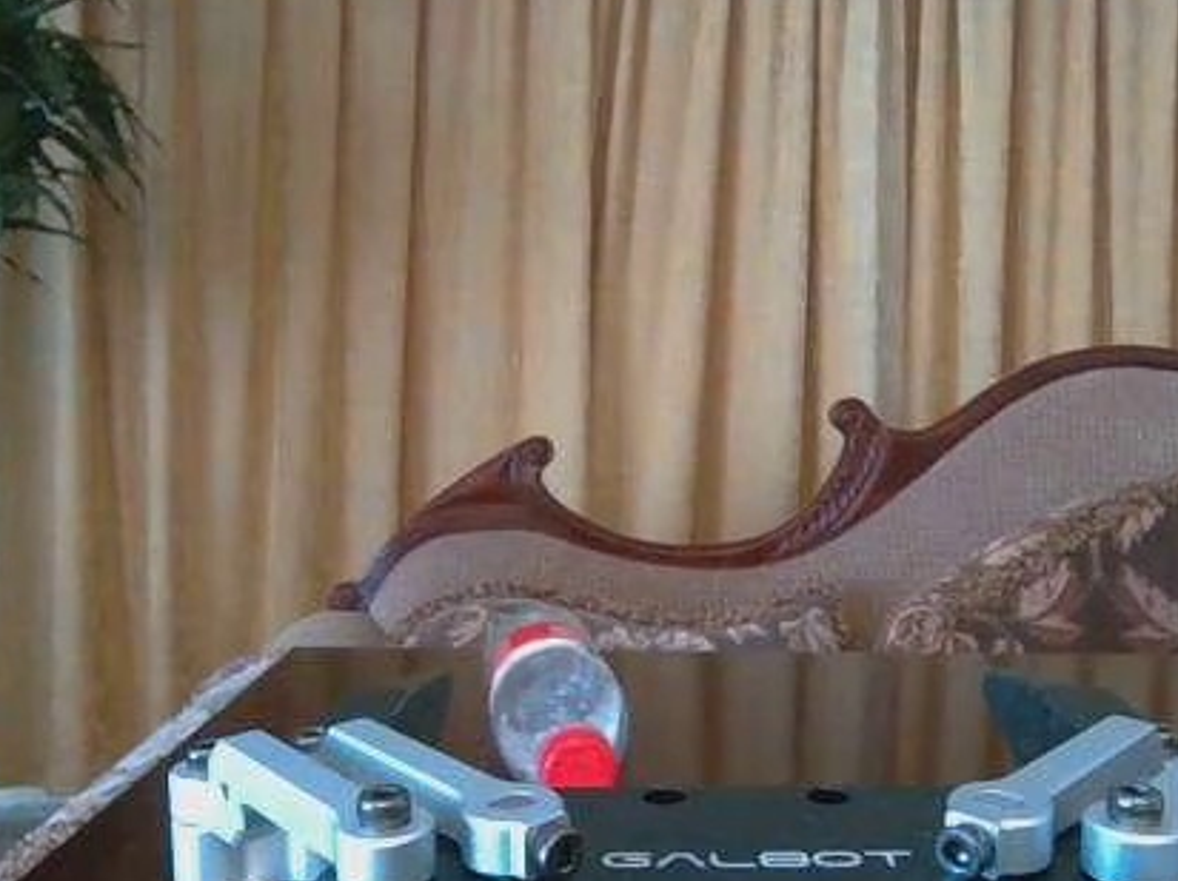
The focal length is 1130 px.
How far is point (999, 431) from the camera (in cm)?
198.8
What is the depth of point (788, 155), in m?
2.45
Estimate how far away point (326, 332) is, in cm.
243.6
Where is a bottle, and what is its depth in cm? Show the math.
Location: (554, 694)
Opposite edges: (489, 695), (623, 695)
Size in pixels = 623 - 489 = 134 px
True size ≈ 6.4 cm
Distance = focal length × true size / size in pixels = 1130 × 6.4 / 134 = 54.0 cm
